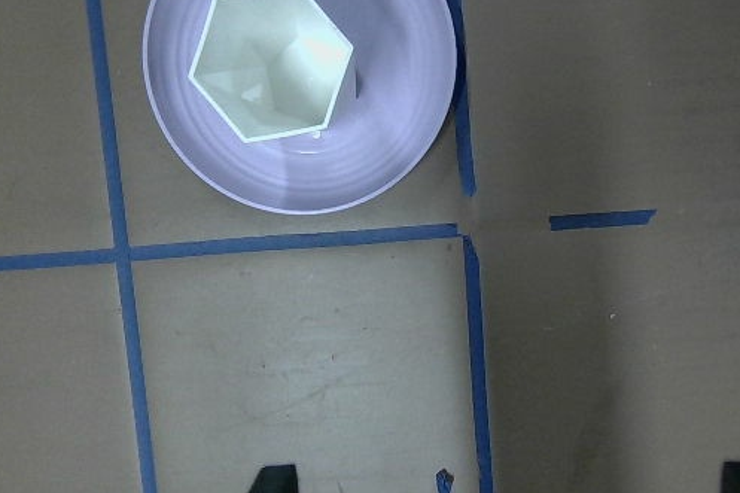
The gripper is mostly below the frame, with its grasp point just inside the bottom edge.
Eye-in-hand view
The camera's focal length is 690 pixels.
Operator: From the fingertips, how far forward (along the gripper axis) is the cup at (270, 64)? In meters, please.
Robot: The cup at (270, 64) is 0.303 meters ahead.
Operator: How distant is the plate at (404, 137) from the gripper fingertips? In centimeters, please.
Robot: approx 32.7 centimeters
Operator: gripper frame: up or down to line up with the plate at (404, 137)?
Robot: Go up.
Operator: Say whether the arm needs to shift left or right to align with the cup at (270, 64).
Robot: left
